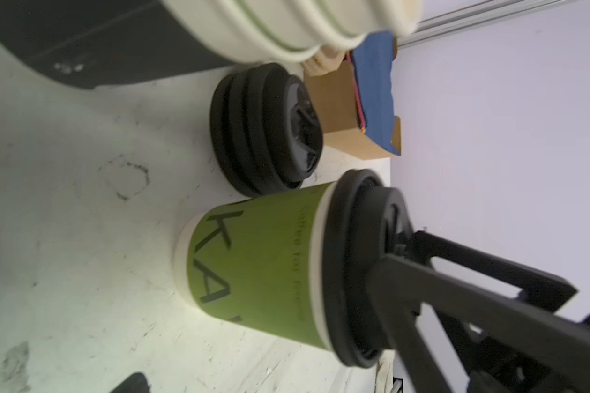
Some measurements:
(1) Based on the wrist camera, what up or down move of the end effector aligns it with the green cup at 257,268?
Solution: up: 0.1 inches
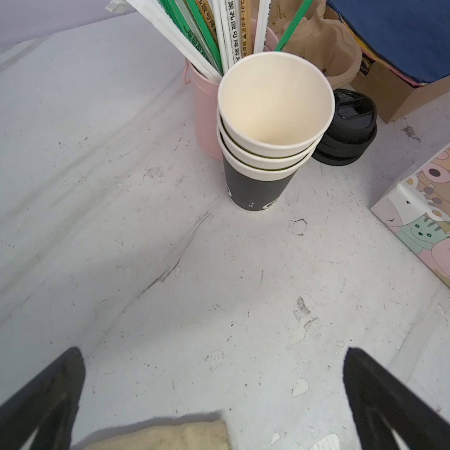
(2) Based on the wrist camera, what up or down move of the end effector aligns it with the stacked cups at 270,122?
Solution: up: 2.0 inches
